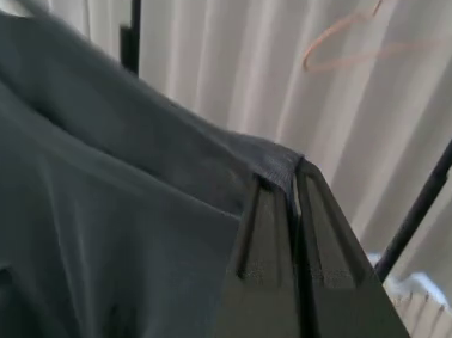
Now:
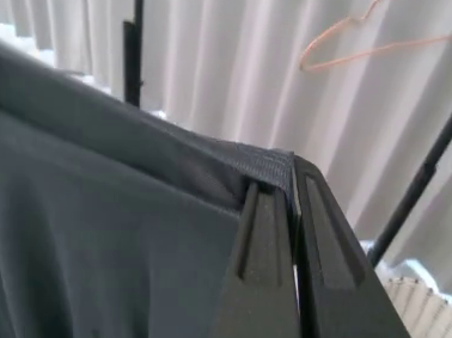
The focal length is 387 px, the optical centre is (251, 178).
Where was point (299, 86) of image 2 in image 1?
[302, 92]
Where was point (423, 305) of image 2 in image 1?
[435, 323]
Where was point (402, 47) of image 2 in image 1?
[409, 50]
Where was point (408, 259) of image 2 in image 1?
[417, 273]
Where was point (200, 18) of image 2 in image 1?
[201, 23]
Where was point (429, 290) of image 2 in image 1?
[441, 307]
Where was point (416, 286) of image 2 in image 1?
[427, 302]
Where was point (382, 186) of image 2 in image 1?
[388, 196]
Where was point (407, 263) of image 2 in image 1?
[416, 277]
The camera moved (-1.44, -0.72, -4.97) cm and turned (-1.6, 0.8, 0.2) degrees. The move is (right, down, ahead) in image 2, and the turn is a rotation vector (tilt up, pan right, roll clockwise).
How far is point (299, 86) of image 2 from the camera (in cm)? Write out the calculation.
Match in image 1: (302, 92)
Lens distortion: small
With the camera's turn undone = (302, 92) rotated by (1.6, -0.8, -0.2) degrees = (297, 81)
Shift in y = 81 − 86 = -5 px, too small to triangulate
Depth ≈ 141.1 cm
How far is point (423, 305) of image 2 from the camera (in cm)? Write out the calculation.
Match in image 1: (435, 323)
Lens distortion: small
With the camera's turn undone = (435, 323) rotated by (1.6, -0.8, -0.2) degrees = (427, 309)
Shift in x = 427 − 423 = 4 px, too small to triangulate
Depth ≈ 84.7 cm
